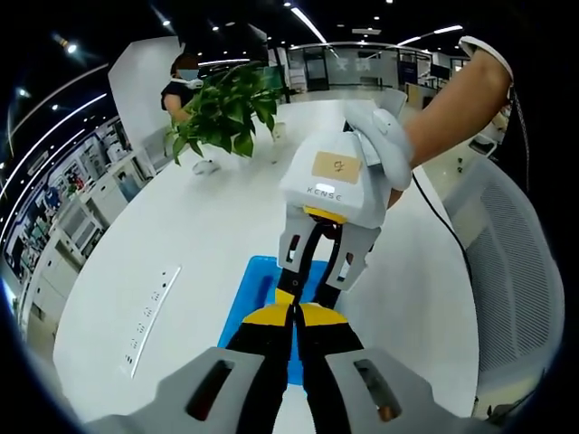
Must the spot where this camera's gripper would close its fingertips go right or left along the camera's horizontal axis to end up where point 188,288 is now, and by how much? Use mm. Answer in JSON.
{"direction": "left", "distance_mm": 205}

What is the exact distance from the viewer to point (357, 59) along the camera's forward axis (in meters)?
4.28

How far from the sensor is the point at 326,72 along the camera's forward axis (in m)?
4.94

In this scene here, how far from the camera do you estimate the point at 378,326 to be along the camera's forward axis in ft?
0.71

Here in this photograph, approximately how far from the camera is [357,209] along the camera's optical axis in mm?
95

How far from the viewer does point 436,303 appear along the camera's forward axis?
0.703ft

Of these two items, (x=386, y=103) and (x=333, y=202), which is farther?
(x=386, y=103)

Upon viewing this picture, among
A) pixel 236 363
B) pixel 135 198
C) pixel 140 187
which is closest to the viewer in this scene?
pixel 236 363

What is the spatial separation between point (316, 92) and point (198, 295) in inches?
258.69

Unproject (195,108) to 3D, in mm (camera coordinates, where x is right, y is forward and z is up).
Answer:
(-298, 461, 332)

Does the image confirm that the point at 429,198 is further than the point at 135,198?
No

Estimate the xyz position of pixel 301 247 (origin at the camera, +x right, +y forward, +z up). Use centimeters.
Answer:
(0.8, 17.2, -2.7)

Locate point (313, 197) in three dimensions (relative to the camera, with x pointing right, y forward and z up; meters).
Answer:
(0.011, 0.102, 0.011)

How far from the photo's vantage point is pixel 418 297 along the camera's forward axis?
0.23 m

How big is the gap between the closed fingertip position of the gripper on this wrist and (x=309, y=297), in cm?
16.8

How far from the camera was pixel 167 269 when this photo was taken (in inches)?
13.72

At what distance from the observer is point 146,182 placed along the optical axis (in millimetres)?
2353

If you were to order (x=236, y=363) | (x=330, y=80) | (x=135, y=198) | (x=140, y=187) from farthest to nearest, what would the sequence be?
(x=330, y=80)
(x=140, y=187)
(x=135, y=198)
(x=236, y=363)

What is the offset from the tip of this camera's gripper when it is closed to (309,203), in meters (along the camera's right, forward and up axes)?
(0.006, -0.010, 0.066)

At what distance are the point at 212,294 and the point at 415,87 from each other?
5.43 meters

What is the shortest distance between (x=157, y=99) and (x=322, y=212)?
2931 mm

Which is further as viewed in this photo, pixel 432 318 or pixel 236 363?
pixel 432 318

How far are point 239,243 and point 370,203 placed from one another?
12.81 inches

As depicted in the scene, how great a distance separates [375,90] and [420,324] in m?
6.84

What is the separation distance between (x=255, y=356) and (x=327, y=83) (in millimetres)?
6943

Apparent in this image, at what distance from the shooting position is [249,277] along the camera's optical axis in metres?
0.26

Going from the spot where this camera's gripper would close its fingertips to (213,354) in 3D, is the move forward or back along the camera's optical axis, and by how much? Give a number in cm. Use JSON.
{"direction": "back", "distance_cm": 6.6}
